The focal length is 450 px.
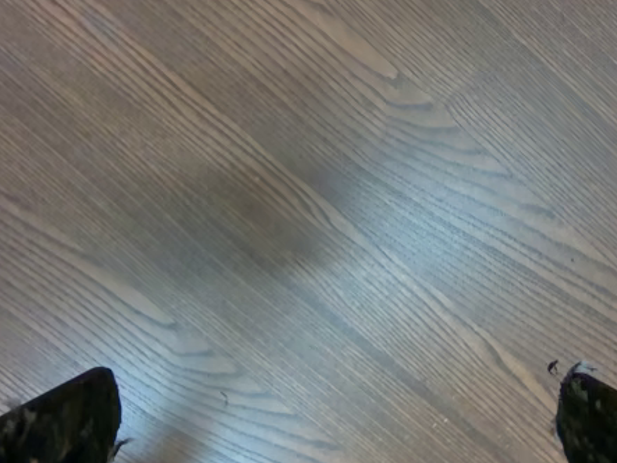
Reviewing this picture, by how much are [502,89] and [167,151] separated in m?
0.286

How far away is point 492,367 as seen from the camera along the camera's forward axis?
1.301 ft

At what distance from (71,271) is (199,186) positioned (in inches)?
5.03

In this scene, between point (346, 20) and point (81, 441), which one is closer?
point (81, 441)

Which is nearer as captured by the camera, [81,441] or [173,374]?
[81,441]

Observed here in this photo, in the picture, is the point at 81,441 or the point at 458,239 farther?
the point at 458,239

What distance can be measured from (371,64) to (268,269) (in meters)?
0.193

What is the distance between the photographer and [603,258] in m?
0.388

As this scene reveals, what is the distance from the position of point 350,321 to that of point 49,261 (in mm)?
256

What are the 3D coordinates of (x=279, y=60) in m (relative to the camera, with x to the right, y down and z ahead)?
(-0.023, -0.140, 0.375)

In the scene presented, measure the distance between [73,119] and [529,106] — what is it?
0.381 m

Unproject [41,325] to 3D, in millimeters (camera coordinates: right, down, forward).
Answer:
(-223, 79, 394)

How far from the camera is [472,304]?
1.284 feet

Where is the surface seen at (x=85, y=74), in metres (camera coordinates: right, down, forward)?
(-0.178, -0.126, 0.377)

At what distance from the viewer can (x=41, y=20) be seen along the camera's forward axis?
37.3cm

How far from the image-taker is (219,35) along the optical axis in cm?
37.4

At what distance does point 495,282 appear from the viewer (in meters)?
0.390

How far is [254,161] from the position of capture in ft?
1.253

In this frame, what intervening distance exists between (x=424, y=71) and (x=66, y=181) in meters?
0.309

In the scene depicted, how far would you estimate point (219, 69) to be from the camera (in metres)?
0.376

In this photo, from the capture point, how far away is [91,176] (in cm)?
38.3
